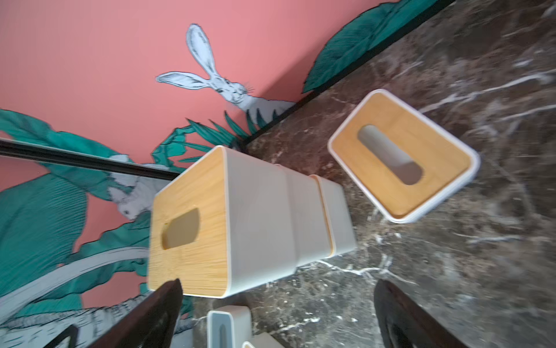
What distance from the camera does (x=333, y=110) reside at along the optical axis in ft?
1.429

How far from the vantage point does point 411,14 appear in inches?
14.12

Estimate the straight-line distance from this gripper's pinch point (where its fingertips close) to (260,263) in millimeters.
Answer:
90

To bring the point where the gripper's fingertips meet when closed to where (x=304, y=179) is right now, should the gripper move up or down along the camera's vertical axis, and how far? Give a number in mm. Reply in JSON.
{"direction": "up", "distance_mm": 50}

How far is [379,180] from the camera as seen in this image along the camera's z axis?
0.301m

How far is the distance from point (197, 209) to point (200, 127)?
457 millimetres

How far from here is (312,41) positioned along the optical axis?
1.265ft

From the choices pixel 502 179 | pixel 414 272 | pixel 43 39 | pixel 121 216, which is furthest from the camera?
pixel 121 216

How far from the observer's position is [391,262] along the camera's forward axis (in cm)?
32.2

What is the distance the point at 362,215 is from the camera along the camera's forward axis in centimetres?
36.4

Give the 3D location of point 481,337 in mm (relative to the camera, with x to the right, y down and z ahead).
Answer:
(261, 186, 245)

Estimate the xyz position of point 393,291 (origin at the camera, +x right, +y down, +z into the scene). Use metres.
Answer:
(0.050, 0.044, 0.083)

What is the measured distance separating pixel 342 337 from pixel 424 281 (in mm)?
176

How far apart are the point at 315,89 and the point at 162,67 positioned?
0.353 metres

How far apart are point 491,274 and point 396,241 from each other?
0.107m

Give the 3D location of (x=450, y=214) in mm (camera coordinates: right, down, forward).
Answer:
(254, 47, 282)

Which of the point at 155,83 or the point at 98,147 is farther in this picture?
the point at 98,147

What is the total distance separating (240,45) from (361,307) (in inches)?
19.94

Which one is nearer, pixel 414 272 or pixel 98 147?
pixel 414 272

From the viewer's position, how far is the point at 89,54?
36.8 centimetres

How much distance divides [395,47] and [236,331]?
2.212 feet

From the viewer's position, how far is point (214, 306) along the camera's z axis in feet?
2.109

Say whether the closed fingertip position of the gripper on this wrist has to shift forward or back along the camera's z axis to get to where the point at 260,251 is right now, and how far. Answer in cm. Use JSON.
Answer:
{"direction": "forward", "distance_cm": 9.0}

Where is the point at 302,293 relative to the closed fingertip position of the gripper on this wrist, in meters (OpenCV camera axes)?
(0.059, 0.184, 0.332)

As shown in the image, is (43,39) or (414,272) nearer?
(414,272)

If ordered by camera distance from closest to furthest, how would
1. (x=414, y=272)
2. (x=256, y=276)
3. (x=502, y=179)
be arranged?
(x=256, y=276) < (x=502, y=179) < (x=414, y=272)

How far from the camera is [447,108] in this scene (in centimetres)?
30.1
